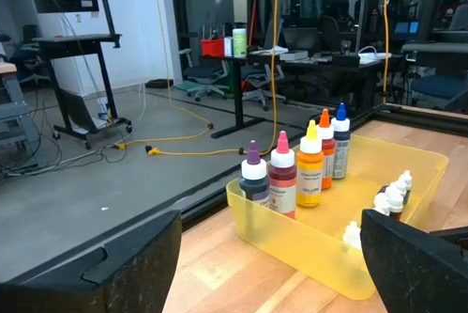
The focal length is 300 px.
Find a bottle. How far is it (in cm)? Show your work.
Pixel: (309, 177)
Endpoints: (308, 206), (311, 120)
Size in the image = √((311 - 308)² + (206 - 120)²) = 86 px
True size ≈ 11.6 cm
Distance from the camera = focal length · true size / size in the image = 300 · 11.6 / 86 = 40.5 cm
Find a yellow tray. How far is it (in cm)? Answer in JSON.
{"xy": [301, 240], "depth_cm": 30.2}
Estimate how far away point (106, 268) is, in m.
0.07
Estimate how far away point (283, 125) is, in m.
3.25
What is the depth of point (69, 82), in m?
3.77
